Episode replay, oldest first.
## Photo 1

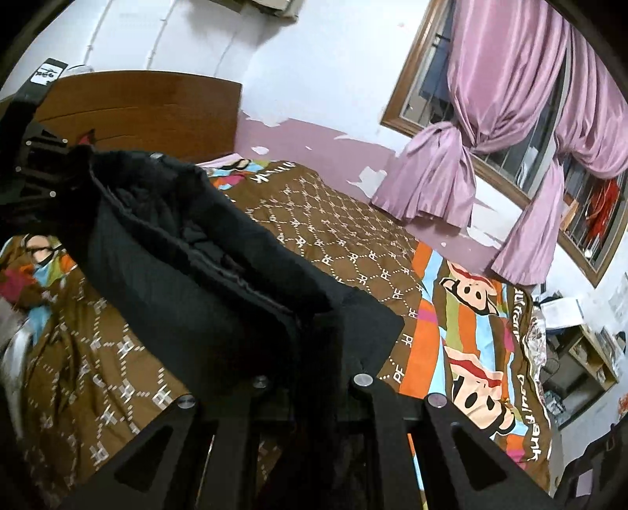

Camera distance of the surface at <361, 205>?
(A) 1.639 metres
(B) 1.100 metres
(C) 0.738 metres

B

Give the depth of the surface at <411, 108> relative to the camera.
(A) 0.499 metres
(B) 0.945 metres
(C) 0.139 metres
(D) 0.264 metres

B

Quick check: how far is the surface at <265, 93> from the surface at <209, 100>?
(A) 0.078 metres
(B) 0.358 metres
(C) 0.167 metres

B

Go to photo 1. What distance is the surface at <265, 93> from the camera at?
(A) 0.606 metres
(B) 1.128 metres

B

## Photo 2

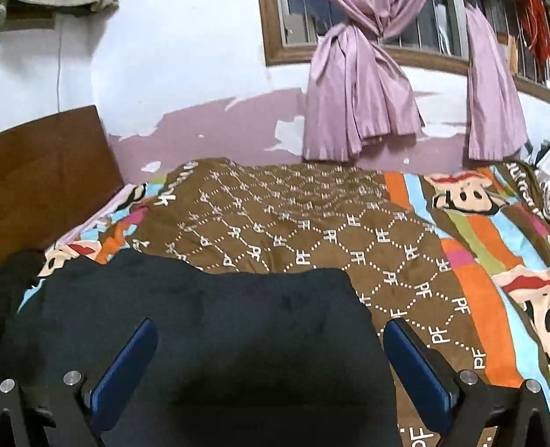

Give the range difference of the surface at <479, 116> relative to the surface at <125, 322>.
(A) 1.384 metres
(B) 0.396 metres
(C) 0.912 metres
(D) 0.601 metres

D

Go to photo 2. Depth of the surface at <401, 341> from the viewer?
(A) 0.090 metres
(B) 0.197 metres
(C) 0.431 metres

A

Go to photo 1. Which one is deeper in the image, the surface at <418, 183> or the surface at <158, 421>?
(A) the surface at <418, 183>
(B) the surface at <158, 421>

A

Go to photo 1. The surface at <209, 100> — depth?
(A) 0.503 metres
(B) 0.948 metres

B

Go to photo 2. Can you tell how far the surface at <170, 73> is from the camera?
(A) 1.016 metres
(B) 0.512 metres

A

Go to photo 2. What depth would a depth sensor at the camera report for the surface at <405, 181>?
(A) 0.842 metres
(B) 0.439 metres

A

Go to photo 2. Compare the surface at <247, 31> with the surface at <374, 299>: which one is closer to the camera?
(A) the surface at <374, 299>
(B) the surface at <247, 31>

A

